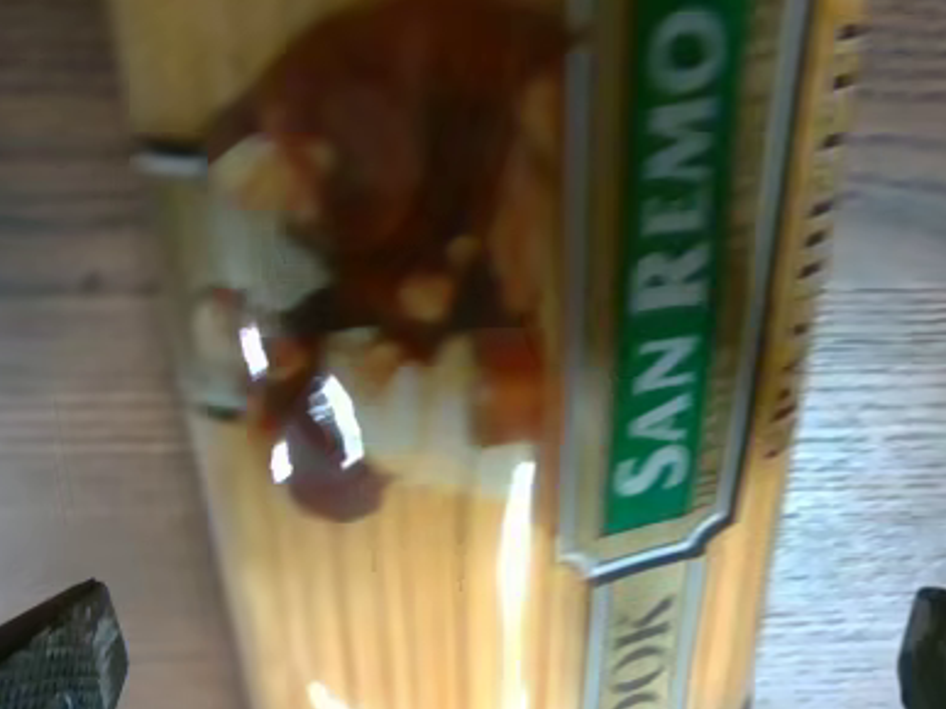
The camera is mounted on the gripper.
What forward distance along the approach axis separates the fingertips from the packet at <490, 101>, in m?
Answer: 0.006 m
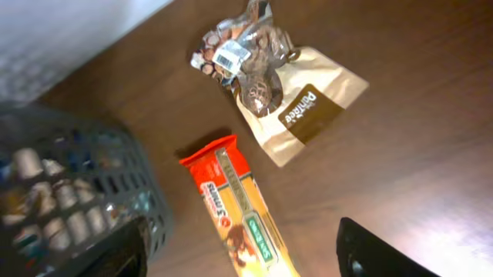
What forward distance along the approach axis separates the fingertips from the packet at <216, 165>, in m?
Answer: 0.248 m
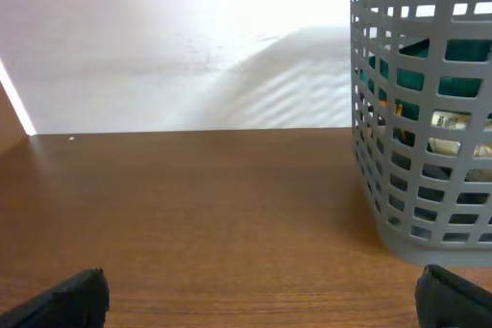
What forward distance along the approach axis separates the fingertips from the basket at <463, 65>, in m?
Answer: 0.126 m
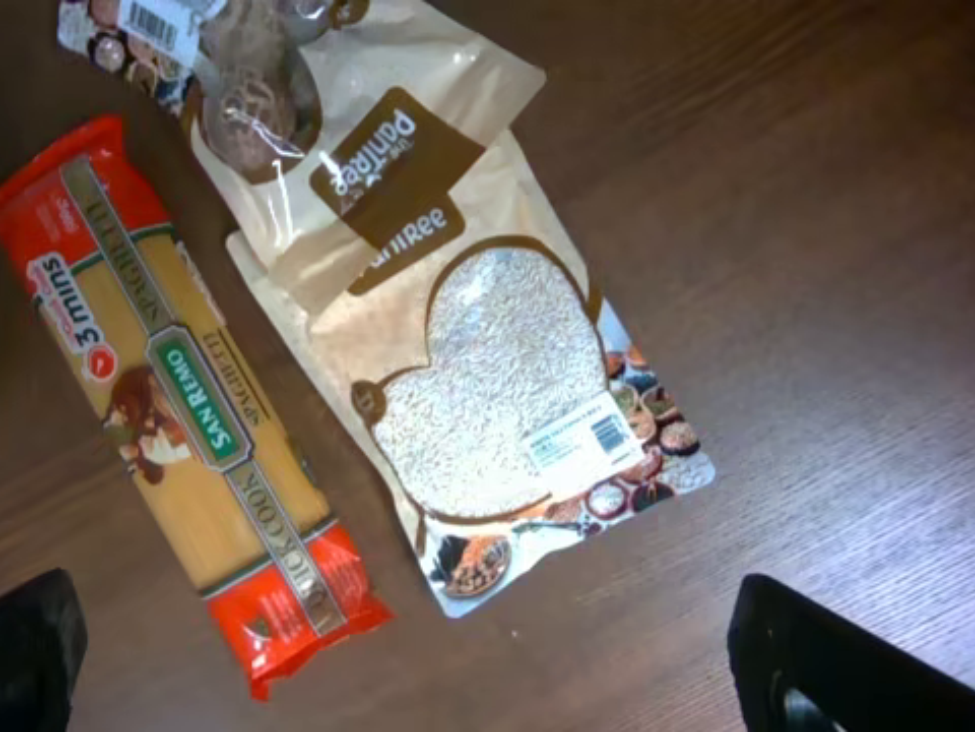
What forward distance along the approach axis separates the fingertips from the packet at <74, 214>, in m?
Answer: 0.271 m
